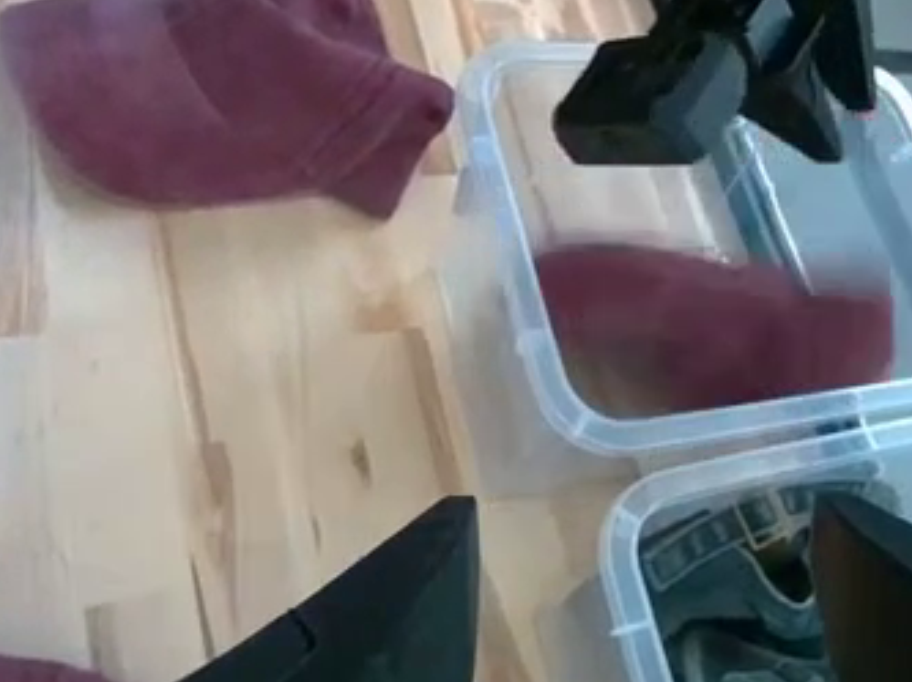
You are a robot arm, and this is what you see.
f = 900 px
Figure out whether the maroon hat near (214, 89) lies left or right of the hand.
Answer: Left, that's it.
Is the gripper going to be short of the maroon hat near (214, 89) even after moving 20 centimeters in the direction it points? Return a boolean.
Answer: true
